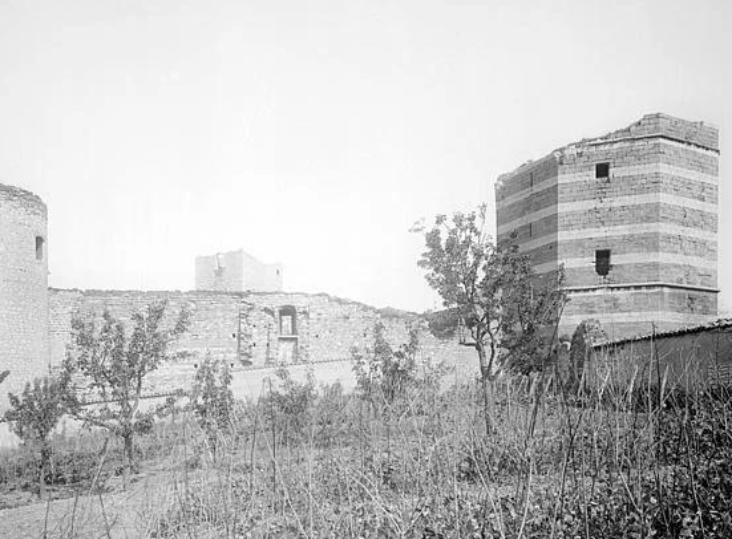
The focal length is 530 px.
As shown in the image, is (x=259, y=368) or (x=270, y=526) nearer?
(x=270, y=526)

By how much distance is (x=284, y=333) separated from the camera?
27.4 metres

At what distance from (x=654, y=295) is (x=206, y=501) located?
60.5ft

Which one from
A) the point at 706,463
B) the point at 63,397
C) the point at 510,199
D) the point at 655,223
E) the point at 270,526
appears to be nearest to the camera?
the point at 270,526

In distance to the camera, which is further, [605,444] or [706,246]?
[706,246]

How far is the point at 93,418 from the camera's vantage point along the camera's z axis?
9601 mm

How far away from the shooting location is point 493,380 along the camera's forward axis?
410 inches

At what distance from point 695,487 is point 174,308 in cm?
2325

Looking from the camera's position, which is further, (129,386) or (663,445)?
(129,386)

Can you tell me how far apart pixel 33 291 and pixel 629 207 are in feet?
71.8

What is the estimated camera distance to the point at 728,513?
501cm

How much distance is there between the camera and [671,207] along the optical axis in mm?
19920

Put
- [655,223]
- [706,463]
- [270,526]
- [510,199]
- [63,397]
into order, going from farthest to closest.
[510,199]
[655,223]
[63,397]
[706,463]
[270,526]

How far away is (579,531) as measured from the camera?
486 centimetres

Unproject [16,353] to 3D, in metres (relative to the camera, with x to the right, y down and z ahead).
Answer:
(-12.13, 2.94, 17.59)

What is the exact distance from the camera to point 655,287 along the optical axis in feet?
64.3

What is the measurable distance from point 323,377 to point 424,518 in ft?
57.7

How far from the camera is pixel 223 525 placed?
4.96 meters

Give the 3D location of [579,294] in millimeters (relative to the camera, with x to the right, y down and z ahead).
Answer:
(7881, 944, 20198)

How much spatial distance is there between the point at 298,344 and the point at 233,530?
73.9ft

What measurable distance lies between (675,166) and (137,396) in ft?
64.6

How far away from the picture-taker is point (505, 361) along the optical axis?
1161cm

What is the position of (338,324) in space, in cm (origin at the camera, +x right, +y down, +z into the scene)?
(-149, 289, 2743)
